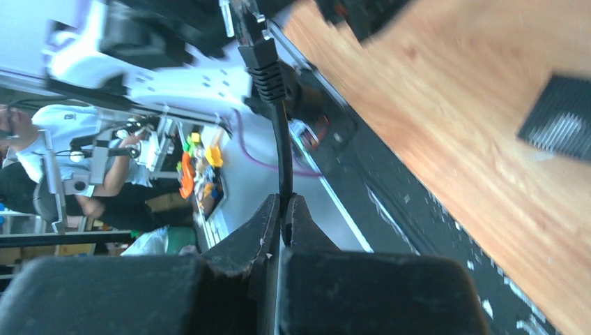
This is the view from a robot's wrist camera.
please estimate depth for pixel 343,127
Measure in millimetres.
495

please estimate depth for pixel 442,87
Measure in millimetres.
376

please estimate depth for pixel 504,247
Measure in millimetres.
306

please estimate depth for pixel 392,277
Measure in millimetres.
32

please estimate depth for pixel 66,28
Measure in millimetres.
384

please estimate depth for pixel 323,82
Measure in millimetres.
554

